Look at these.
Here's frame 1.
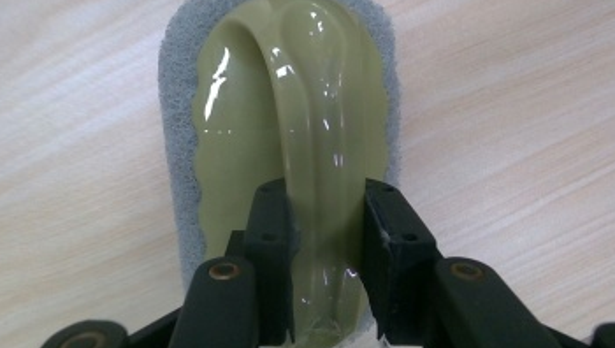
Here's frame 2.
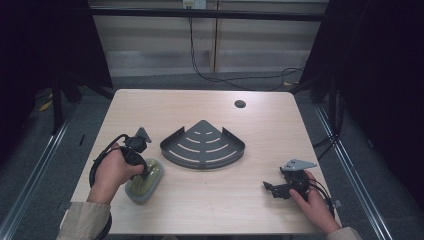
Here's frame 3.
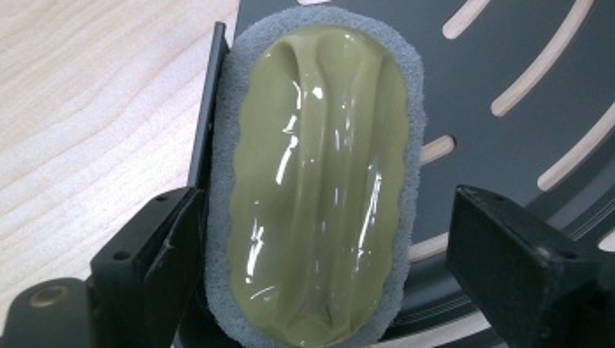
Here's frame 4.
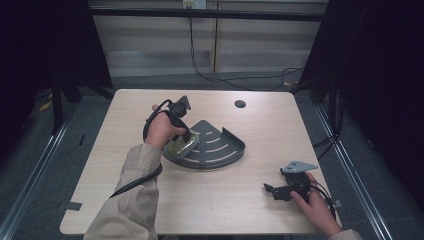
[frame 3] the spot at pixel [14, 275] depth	6 inches
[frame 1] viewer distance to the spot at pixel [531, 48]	7 inches
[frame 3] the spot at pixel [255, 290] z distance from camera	5 inches
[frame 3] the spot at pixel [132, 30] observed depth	6 inches
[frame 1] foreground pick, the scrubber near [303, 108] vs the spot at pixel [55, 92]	the scrubber near [303, 108]
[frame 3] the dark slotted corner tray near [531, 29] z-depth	7 inches
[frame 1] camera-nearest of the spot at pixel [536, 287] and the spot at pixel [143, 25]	the spot at pixel [143, 25]
